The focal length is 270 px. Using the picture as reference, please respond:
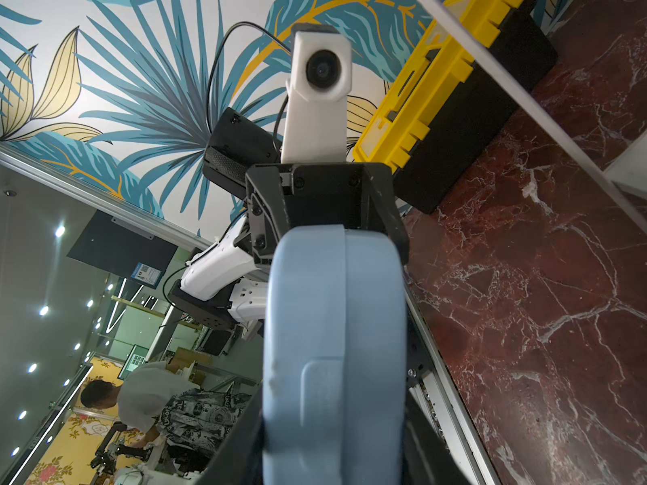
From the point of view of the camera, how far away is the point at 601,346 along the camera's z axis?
10.37 inches

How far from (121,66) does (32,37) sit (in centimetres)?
14.7

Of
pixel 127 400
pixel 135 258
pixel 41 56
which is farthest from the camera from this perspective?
pixel 127 400

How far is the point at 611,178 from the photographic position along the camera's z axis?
17.2 cm

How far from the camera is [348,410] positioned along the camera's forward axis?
2.83 inches

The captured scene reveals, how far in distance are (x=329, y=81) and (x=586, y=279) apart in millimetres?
342

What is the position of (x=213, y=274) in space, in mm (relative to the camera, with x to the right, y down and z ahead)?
(-172, 46, 433)

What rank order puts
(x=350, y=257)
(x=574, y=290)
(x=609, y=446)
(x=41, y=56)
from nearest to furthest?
(x=350, y=257) < (x=609, y=446) < (x=574, y=290) < (x=41, y=56)

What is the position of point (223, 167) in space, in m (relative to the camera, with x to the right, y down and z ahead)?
(-0.094, -0.066, 0.259)

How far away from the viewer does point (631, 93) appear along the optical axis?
32.9 cm

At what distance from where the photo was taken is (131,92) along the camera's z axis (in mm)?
568

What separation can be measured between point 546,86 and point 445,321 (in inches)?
15.94

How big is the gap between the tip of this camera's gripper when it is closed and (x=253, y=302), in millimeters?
408

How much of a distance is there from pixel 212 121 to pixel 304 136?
0.515m

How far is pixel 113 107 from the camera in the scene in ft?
1.901

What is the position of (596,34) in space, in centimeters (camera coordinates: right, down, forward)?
(41.8, -29.6, 40.3)

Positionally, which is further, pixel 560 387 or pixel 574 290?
pixel 574 290

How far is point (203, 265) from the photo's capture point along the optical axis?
17.21 inches

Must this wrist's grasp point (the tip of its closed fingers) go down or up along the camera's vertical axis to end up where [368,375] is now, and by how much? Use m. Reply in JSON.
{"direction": "up", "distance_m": 0.017}

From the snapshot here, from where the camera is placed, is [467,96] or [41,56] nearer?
[467,96]

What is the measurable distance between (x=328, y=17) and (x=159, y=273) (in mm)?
793

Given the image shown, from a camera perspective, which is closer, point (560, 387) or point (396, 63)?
point (560, 387)

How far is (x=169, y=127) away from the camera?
606mm

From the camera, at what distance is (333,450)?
2.78 inches

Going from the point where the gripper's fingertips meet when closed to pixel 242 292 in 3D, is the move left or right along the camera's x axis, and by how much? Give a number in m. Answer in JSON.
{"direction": "left", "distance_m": 0.149}

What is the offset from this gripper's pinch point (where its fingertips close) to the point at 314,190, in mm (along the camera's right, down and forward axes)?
(-9, -83, 96)

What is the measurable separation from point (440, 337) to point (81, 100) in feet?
2.668
